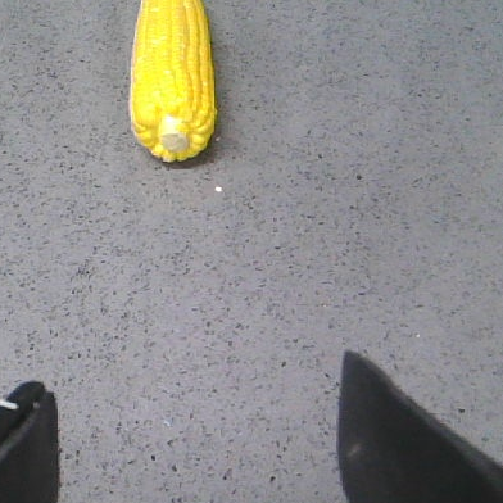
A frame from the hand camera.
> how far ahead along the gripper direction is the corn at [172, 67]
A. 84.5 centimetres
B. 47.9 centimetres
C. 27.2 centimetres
C. 27.2 centimetres
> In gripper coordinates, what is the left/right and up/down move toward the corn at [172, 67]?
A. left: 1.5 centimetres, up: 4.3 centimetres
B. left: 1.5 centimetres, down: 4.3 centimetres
A. left: 1.5 centimetres, up: 4.3 centimetres
